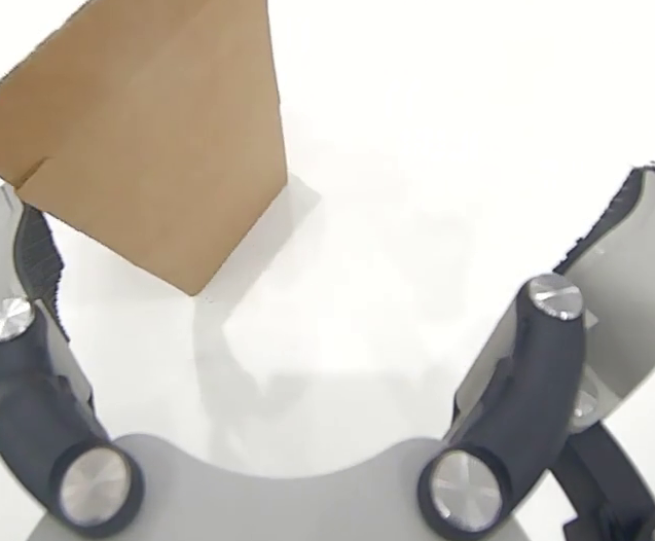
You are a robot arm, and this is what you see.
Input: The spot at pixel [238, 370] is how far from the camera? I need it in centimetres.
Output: 24.7
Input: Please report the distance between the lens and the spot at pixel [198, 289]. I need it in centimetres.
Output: 24.7
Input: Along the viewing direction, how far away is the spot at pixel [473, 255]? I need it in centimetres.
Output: 25.4
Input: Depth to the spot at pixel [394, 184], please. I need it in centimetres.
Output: 26.0
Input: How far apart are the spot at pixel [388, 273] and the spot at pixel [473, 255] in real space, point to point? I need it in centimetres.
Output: 4.4
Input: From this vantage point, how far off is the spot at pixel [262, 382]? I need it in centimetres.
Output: 24.6
